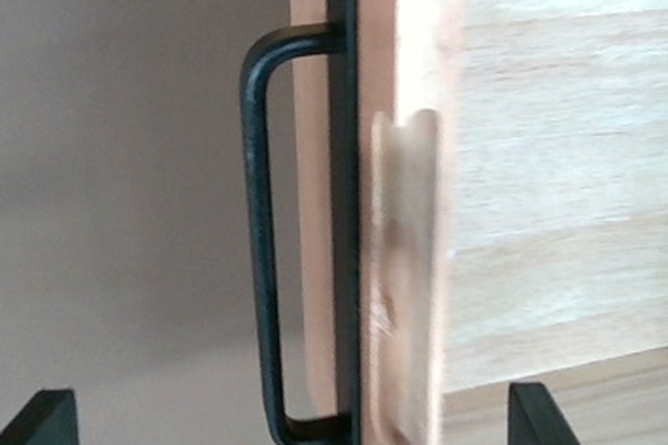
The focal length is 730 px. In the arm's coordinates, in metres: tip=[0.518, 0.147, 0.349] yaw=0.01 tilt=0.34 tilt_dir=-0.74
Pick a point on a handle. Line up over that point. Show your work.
Handle: at (267, 230)
Where the gripper would land: (241, 201)
Gap right in the image ≈ 0.007 m
Gap up in the image ≈ -0.011 m
Image right, in the arm's axes = (cos(yaw), sin(yaw)) = (cos(0.01), sin(0.01)) = (1.000, 0.010)
Image up, in the arm's axes = (-sin(yaw), cos(yaw)) = (-0.010, 1.000)
Move = gap right * image right + gap up * image up = 0.007 * (1.000, 0.010) + (-0.011) * (-0.010, 1.000) = (0.007, -0.011) m
New position = tip + move = (0.518, 0.147) + (0.007, -0.011) = (0.525, 0.136) m
Length of the move = sqrt(0.007^2 + (-0.011)^2) = 0.013 m
Lined up already (within 0.02 m)? 0.013 < 0.02, so yes
